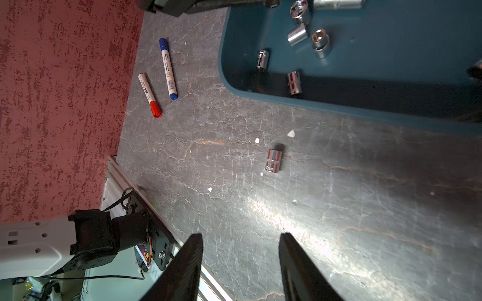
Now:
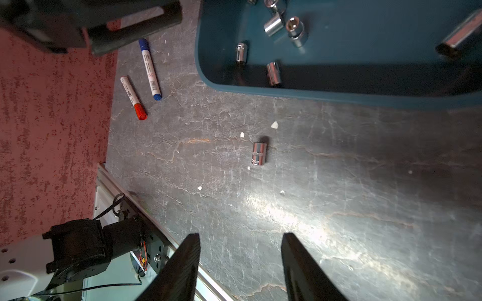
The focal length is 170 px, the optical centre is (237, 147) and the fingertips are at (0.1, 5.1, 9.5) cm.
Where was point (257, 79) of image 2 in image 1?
[277, 87]
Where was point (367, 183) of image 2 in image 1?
[385, 200]
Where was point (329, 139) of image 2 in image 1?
[348, 153]
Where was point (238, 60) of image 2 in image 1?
[258, 67]
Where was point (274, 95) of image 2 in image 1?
[292, 105]
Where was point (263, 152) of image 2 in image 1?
[278, 159]
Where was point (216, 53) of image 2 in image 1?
[238, 58]
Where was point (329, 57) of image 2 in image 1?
[353, 71]
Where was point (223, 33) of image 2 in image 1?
[246, 39]
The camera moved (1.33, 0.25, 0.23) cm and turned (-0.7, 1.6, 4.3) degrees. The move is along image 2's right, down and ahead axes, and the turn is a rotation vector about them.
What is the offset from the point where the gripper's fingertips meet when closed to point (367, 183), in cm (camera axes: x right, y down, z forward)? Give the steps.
In image 1: (385, 200)
Lens distortion: small
Corrected for the turn = (385, 200) rotated by (0.7, -1.6, -4.3) degrees = (380, 186)
Shift in x = 380 - 367 = 13 px
Pixels from centre = 380 - 237 = 143 px
Depth = (focal length × move right - pixels from centre × move ahead) / shift = (170 × 1.33 - 143 × 0.23) / 13 = (226.1 - 32.89) / 13 = 193.21 / 13 = 14.9 cm
Right of the camera ≈ 11.5 cm
Down from the camera ≈ 2.9 cm
Offset = (right, down, depth) - fingertips = (11.5, 2.9, 14.9) - (0.1, 5.1, 9.5) = (11.4, -2.2, 5.4) cm
Between the fingers? no
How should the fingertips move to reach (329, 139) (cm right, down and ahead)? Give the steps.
In image 1: (348, 153)
Lens distortion: small
Corrected for the turn = (348, 153) rotated by (0.7, -1.6, -4.3) degrees = (341, 143)
Shift in x = 341 - 329 = 12 px
Pixels from centre = 341 - 237 = 104 px
Depth = (focal length × move right - pixels from centre × move ahead) / shift = (170 × 1.33 - 104 × 0.23) / 12 = (226.1 - 23.92) / 12 = 202.18 / 12 = 16.8 cm
Right of the camera = (x - centre x) × depth / focal length = (329 - 237) × 16.8 / 170 = 9.1 cm
Down from the camera = (y - centre y) × depth / focal length = (139 - 147) × 16.8 / 170 = -0.8 cm
Offset = (right, down, depth) - fingertips = (9.1, -0.8, 16.8) - (0.1, 5.1, 9.5) = (9.0, -5.9, 7.3) cm
Between the fingers? no
